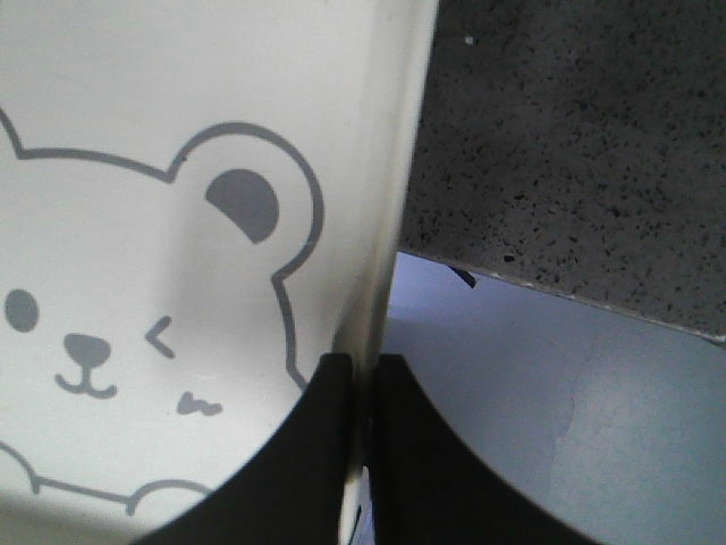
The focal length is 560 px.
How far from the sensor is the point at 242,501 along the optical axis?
0.216ft

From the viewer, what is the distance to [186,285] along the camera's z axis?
0.446 ft

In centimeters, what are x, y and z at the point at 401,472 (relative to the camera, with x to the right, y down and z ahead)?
(0.5, 2.9, 7.5)

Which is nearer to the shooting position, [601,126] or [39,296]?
[39,296]

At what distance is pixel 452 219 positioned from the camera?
0.218 m

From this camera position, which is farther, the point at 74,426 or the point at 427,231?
the point at 427,231

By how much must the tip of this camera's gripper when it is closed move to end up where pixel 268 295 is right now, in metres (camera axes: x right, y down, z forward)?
(-0.023, -0.020, 0.014)

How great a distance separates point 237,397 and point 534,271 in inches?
5.00

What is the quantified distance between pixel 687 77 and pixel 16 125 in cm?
21.2

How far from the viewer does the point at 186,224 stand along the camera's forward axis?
0.134 meters

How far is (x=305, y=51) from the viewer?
0.129m

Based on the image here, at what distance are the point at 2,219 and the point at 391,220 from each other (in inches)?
3.77

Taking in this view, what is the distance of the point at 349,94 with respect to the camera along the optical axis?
5.10 inches

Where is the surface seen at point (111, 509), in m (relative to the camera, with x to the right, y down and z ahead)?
(-0.066, 0.067, 0.148)

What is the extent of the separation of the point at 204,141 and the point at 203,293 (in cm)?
3.6

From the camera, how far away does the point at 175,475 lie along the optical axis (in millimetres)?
144

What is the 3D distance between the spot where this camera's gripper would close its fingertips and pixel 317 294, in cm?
2.7

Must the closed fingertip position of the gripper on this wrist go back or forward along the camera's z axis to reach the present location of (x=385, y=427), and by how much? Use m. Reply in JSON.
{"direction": "back", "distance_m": 0.032}

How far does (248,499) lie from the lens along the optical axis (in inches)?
2.62

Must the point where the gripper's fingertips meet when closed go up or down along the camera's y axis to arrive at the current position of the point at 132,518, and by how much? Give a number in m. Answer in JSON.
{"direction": "down", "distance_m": 0.039}

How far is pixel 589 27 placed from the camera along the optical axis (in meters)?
0.204

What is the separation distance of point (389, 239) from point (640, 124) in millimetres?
127

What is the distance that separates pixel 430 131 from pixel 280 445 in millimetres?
158

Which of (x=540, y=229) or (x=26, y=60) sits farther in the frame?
(x=540, y=229)

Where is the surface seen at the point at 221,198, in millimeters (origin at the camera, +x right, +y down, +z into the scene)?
(-34, -13, 133)
